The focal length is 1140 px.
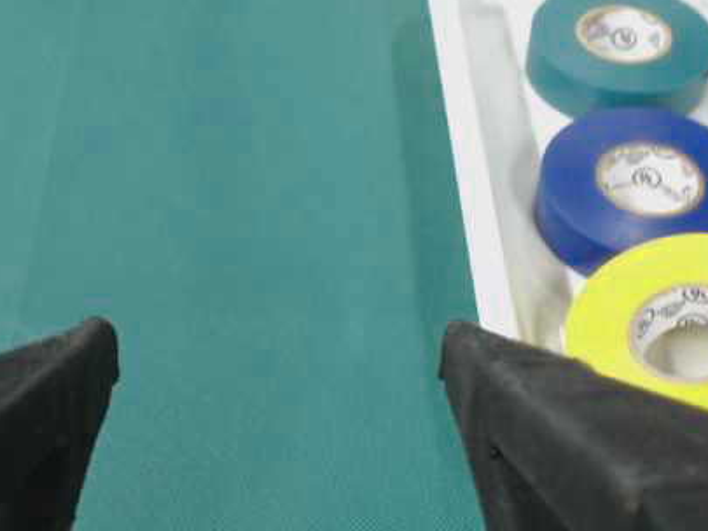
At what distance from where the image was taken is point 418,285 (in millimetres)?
391

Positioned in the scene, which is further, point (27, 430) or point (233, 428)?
point (233, 428)

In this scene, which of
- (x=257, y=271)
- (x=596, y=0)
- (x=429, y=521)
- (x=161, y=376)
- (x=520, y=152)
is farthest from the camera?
(x=596, y=0)

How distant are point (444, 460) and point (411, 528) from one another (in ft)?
0.085

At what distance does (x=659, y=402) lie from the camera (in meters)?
0.113

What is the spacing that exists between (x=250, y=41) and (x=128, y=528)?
9.13 inches

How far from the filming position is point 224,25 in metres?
0.485

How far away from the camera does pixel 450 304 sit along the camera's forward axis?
0.385 meters

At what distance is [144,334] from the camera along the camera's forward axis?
37.2 centimetres

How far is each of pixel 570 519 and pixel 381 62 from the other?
38.2cm

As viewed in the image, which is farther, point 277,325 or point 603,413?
point 277,325

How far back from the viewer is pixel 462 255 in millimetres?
400

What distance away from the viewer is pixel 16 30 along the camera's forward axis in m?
0.479

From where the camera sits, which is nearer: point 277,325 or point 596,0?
point 277,325

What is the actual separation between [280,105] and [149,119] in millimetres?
52

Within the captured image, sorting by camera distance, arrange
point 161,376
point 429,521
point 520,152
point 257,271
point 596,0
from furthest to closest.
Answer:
point 596,0
point 520,152
point 257,271
point 161,376
point 429,521

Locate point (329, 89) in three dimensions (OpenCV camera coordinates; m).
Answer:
(-0.010, -0.070, 0.459)

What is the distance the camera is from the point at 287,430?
1.146ft

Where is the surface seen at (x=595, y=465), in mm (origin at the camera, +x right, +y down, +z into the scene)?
(21, 17, 98)

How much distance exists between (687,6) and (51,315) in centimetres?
28.2

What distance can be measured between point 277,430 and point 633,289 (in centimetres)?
11.9

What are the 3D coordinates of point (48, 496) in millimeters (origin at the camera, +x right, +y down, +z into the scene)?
(-35, 27, 128)

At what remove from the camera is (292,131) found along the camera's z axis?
44.2 centimetres
